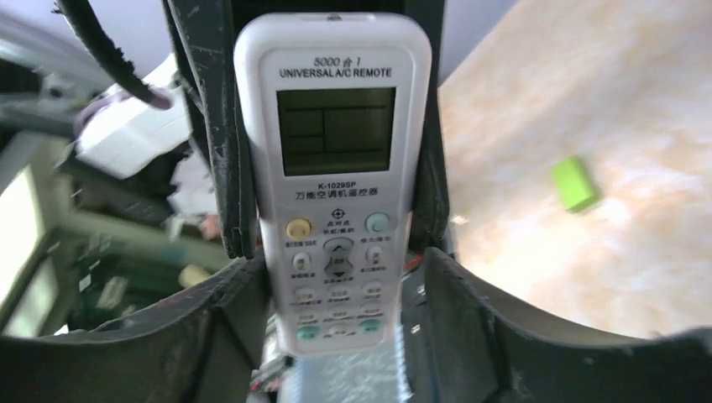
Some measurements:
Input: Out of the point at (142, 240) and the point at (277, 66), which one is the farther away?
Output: the point at (142, 240)
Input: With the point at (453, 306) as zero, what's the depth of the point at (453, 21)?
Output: 18.7in
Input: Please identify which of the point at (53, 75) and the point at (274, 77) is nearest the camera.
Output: the point at (274, 77)
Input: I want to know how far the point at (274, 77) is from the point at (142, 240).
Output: 200.1in
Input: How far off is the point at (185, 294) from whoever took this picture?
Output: 3.7in
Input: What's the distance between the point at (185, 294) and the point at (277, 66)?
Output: 2.5in
